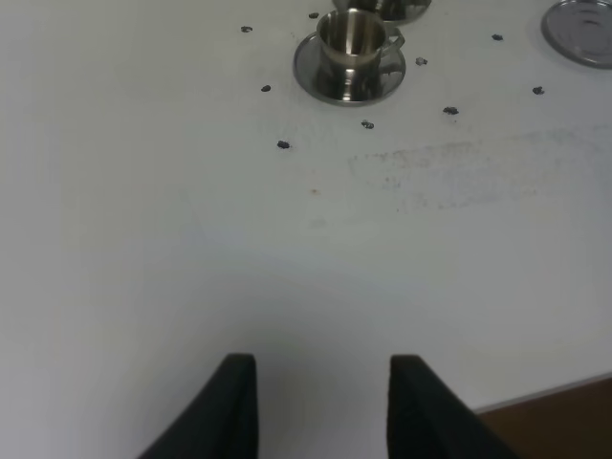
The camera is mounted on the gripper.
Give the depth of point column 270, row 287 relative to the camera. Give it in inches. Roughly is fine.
14 in
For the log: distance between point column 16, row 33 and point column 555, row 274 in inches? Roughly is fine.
18 in
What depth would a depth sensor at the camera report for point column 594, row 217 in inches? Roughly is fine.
16 in
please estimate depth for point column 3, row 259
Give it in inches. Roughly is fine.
15 in
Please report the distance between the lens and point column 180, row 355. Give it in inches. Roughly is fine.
13 in
